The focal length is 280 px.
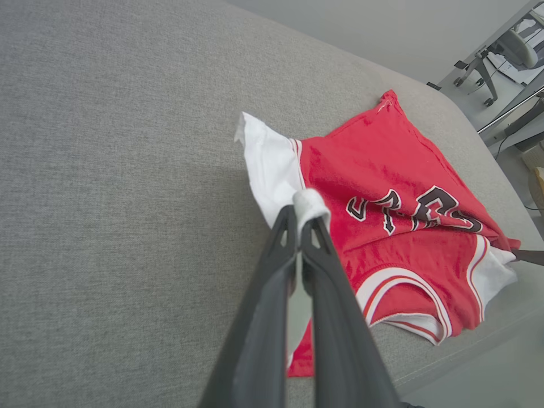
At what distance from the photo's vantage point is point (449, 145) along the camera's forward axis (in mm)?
455

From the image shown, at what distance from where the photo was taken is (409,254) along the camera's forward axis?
0.914 feet

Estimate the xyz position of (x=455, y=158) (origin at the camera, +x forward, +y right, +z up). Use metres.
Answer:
(0.442, 0.311, 0.076)

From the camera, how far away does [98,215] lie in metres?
0.18

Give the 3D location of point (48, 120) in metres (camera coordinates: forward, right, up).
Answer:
(0.190, -0.152, 0.057)

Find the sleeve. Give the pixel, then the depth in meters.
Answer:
[266,164], 0.161 meters

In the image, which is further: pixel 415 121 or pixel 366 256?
pixel 415 121

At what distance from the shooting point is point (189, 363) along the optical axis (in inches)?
6.84

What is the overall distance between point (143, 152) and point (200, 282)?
10.4 cm

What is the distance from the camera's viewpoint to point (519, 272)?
1.291 ft

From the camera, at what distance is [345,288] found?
0.07 m

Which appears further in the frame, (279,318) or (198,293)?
(198,293)

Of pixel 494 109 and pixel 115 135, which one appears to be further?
pixel 494 109

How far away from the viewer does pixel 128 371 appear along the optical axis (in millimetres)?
160

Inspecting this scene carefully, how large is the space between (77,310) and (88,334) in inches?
0.58

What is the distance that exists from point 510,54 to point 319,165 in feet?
8.11

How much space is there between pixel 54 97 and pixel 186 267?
15.5cm

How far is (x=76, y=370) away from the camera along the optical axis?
15.1 cm
